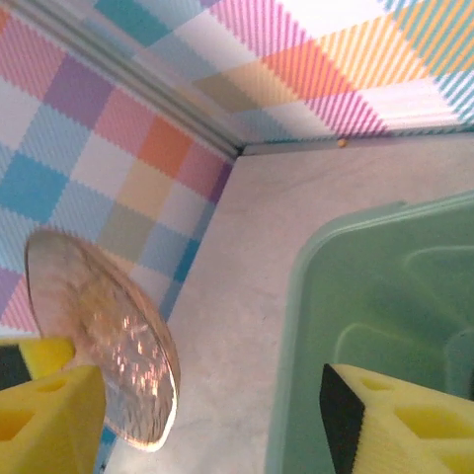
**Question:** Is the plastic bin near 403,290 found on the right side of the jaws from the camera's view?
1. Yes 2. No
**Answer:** 1

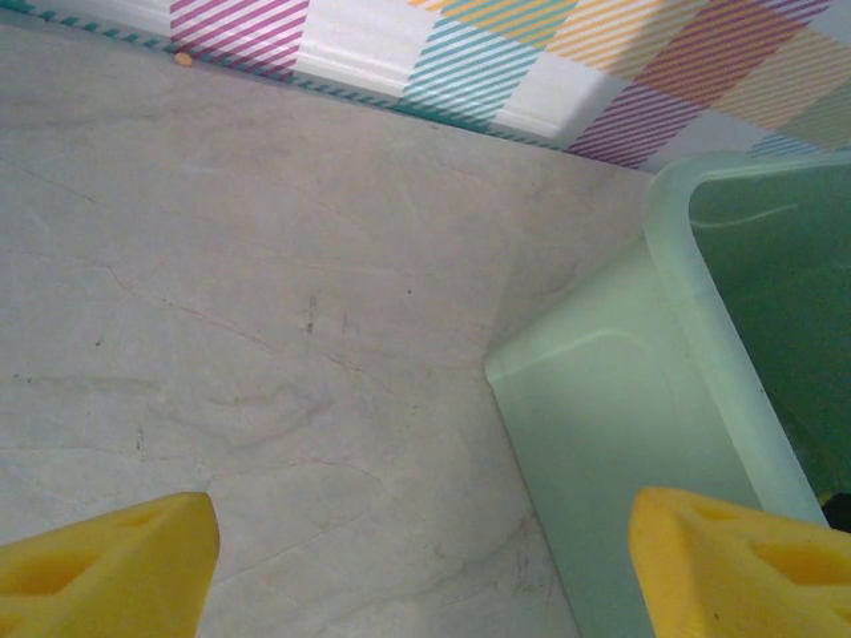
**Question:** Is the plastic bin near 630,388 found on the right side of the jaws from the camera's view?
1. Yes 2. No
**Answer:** 1

